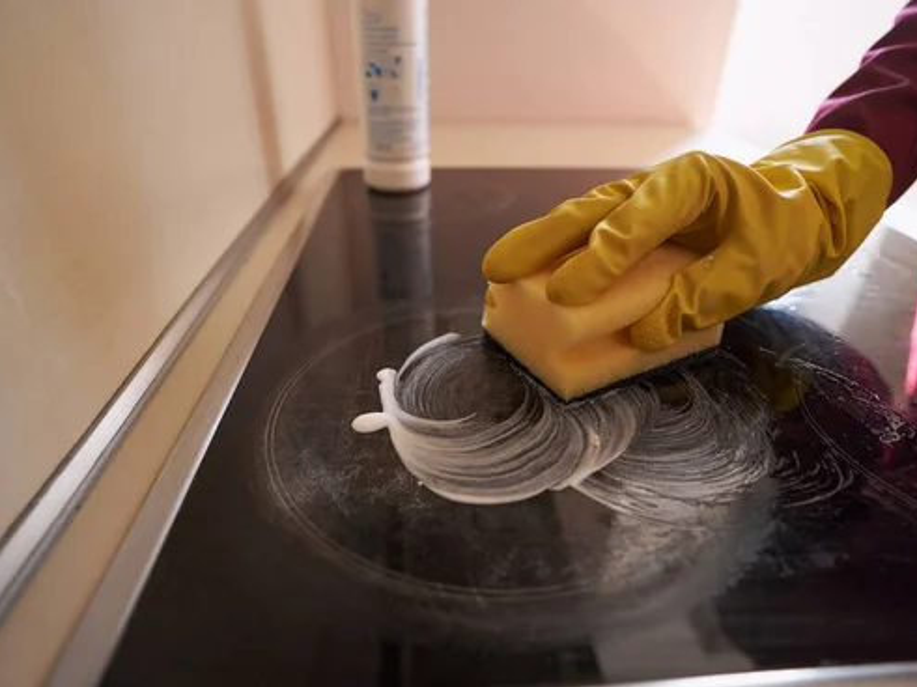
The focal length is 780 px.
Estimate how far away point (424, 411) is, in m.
0.343
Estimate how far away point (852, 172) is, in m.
0.419
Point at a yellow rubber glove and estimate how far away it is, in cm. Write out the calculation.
Pixel: (710, 221)
Endpoints: (486, 277), (889, 187)
Span in pixels = sqrt((889 - 486)^2 + (277 - 187)^2) = 413 px
Real span ≈ 19.4 cm
Depth = focal length * real span / span in pixels = 780 * 19.4 / 413 = 36.6 cm
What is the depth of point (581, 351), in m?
0.350
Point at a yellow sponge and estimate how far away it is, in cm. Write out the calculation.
Pixel: (589, 327)
Endpoints: (493, 338), (721, 325)
Span in pixels = sqrt((721 - 493)^2 + (338 - 325)^2) = 228 px
Real span ≈ 10.3 cm
Depth = focal length * real span / span in pixels = 780 * 10.3 / 228 = 35.2 cm
